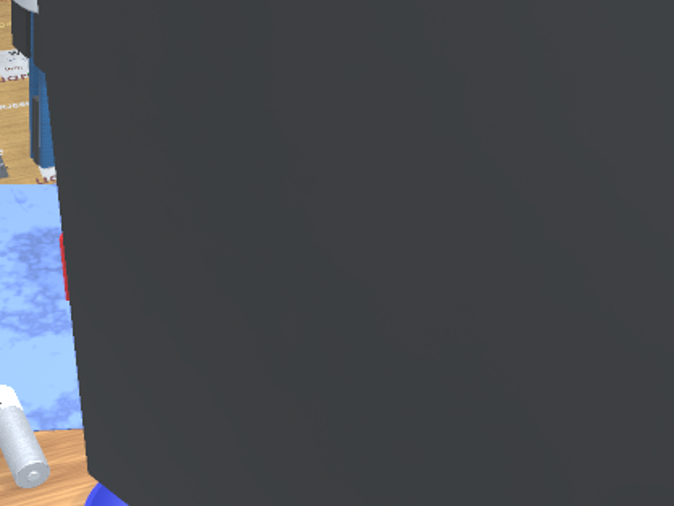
Measured from the camera, the battery located at (x=15, y=437) is 68.4 cm away.
The surface at (x=301, y=33) has a depth from the camera of 32.0 cm.
The camera is separated from the surface at (x=4, y=306) by 80.0 cm.
The z-distance from the camera to the surface at (x=380, y=227) is 33.0 cm.
The battery located at (x=15, y=437) and the surface at (x=301, y=33) are 42.6 cm apart.
Looking through the camera, the surface at (x=375, y=81) is about 30.9 cm away.
The camera is separated from the surface at (x=227, y=476) by 44.3 cm.
The z-distance from the camera to the surface at (x=518, y=256) is 30.0 cm.
